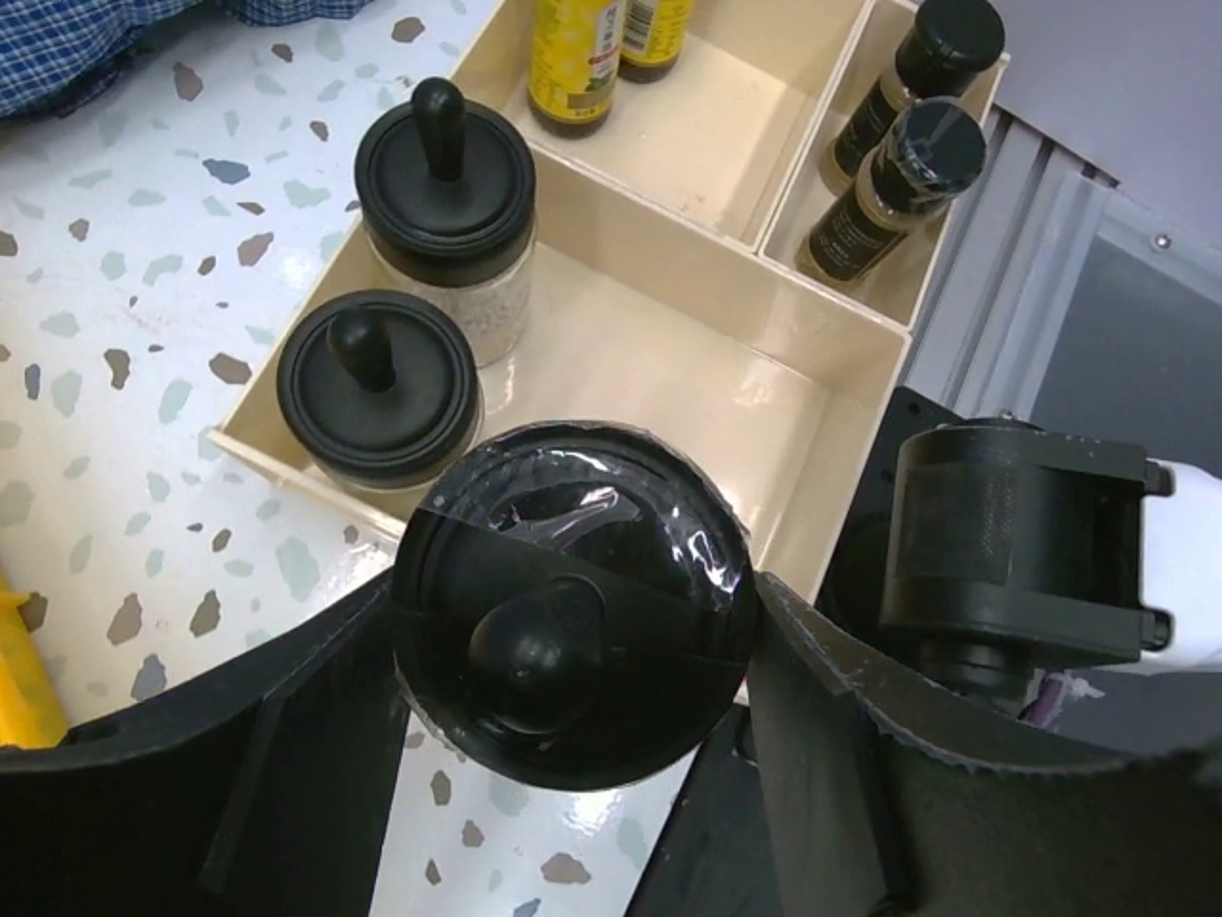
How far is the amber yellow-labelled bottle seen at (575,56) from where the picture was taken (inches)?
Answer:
13.2 in
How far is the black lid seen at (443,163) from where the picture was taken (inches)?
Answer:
9.4 in
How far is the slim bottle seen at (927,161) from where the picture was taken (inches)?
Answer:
11.5 in
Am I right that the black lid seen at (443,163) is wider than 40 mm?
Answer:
yes
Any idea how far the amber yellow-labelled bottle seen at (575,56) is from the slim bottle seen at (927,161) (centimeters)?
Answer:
16.2 cm
